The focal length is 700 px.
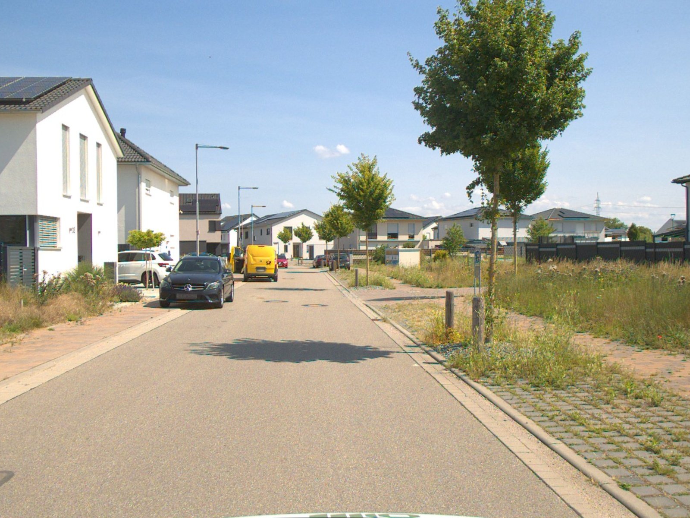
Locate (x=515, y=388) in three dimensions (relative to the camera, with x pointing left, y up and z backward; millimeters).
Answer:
(-1928, -1403, -7964)

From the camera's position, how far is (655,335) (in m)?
11.1

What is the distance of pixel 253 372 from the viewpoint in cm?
908

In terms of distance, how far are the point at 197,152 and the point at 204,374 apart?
83.5 feet

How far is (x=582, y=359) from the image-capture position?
9397mm

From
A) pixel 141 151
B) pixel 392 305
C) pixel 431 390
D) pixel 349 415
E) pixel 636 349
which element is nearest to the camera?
pixel 349 415

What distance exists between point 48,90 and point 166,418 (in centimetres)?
1922

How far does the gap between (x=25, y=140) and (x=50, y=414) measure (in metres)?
16.5

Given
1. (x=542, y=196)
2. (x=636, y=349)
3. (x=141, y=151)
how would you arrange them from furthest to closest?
(x=141, y=151) > (x=542, y=196) > (x=636, y=349)

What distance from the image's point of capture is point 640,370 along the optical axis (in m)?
8.82

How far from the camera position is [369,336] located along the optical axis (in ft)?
44.2

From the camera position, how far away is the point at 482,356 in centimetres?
913

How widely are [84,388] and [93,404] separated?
0.91 metres

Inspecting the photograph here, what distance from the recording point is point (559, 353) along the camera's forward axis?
921 cm

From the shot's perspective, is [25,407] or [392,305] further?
[392,305]

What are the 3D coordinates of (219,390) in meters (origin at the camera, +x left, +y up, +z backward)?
(1.43, -1.43, -7.91)

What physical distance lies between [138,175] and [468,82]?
27641mm

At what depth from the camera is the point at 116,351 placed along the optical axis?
1101 centimetres

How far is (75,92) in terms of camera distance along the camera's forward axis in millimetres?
23372

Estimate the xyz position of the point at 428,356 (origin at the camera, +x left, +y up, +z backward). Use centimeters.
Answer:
(-130, -145, -1091)

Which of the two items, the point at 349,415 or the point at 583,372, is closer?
the point at 349,415

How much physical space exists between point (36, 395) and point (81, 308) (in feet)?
29.4

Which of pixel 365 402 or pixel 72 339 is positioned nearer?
pixel 365 402
